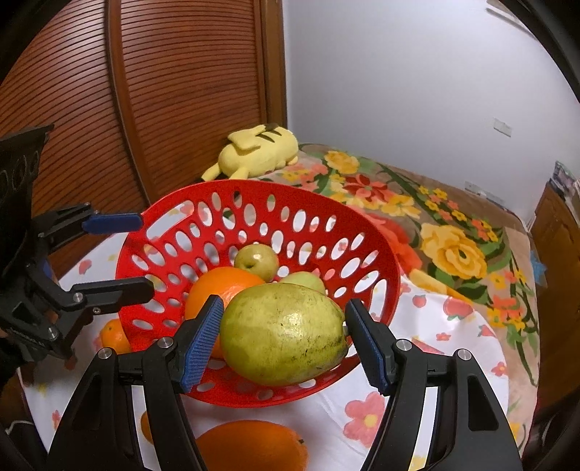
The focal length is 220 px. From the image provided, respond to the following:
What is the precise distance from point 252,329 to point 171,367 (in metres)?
0.039

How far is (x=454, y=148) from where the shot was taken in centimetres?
127.5

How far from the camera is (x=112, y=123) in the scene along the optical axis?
1.672ft

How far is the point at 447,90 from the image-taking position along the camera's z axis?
40.30 inches

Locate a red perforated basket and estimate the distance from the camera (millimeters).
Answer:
(254, 183), 262 millimeters

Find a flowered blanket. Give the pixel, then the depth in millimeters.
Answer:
(453, 250), 635 millimeters

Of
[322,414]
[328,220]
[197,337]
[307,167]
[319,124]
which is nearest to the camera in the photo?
[197,337]

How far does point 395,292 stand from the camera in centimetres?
12.7

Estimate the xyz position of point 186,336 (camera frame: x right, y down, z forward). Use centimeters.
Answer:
(-3.9, 3.9, 7.8)

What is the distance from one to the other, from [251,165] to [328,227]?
0.702 metres

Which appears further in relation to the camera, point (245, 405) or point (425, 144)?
point (425, 144)

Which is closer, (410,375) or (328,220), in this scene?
(410,375)

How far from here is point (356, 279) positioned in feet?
0.630

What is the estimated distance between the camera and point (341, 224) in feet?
0.733

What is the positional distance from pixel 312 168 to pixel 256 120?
0.387 m

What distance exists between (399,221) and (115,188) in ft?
3.481

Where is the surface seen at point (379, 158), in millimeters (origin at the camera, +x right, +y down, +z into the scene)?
(842, -715, 1745)

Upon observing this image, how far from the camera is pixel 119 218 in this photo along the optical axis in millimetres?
157

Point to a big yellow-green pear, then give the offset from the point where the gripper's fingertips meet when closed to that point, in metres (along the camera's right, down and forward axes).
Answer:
[283,333], offset (-0.001, 0.003, -0.041)

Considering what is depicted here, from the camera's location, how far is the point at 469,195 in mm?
860
